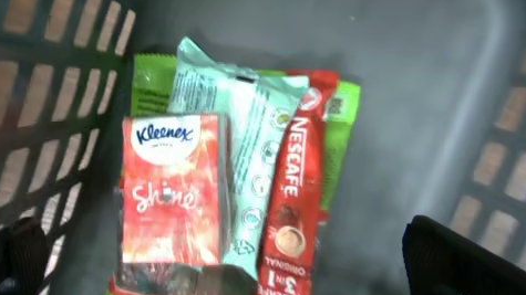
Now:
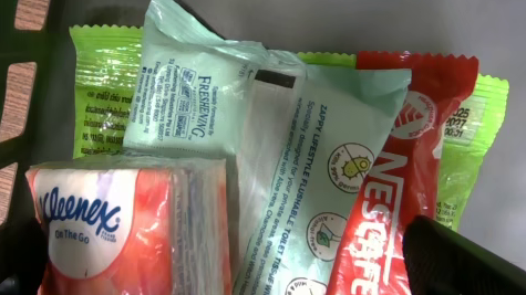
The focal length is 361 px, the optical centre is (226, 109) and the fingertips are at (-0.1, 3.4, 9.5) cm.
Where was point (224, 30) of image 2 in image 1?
[216, 58]
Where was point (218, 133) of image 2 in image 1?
[217, 107]
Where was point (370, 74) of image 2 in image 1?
[289, 78]
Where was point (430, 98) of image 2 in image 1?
[318, 91]
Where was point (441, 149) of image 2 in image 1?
[326, 117]
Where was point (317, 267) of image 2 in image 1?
[266, 168]
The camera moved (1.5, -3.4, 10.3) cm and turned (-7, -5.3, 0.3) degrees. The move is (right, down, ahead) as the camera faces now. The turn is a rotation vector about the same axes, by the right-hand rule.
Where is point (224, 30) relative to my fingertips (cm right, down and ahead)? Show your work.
In image 1: (216, 58)
Lens distortion: small
Corrected for the turn = (216, 58) rotated by (7, 5.3, -0.3) degrees = (249, 12)
Shift in x = 249 - 224 = 25 px
Pixels from centre = 249 - 226 = 23 px
Depth = (focal length × move right - pixels from centre × move ahead) / shift = (361 × 1.5 - 23 × 10.3) / 25 = (541.5 - 236.9) / 25 = 304.6 / 25 = 12.2 cm
Right of the camera = (x - centre x) × depth / focal length = (224 - 226) × 12.2 / 361 = -0.1 cm
Down from the camera = (y - centre y) × depth / focal length = (30 - 109) × 12.2 / 361 = -2.7 cm
Offset = (right, down, depth) - fingertips = (-0.1, -2.7, 12.2) - (-0.1, 3.4, 9.5) = (0.0, -6.1, 2.7) cm
Between the fingers? no
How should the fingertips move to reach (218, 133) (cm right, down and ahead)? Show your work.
In image 1: (217, 107)
Lens distortion: small
Corrected for the turn = (217, 107) rotated by (7, 5.3, -0.3) degrees = (250, 63)
Shift in y = 63 - 133 = -70 px
Pixels from centre = 63 - 109 = -46 px
Depth = (focal length × move down - pixels from centre × move ahead) / shift = (361 × (-3.4) - (-46) × 10.3) / (-70) = (-1227.4 - (-473.8)) / (-70) = -753.6 / (-70) = 10.8 cm
Right of the camera = (x - centre x) × depth / focal length = (218 - 226) × 10.8 / 361 = -0.2 cm
Down from the camera = (y - centre y) × depth / focal length = (133 - 109) × 10.8 / 361 = 0.7 cm
Offset = (right, down, depth) - fingertips = (-0.2, 0.7, 10.8) - (-0.1, 3.4, 9.5) = (-0.1, -2.7, 1.3) cm
Between the fingers? no
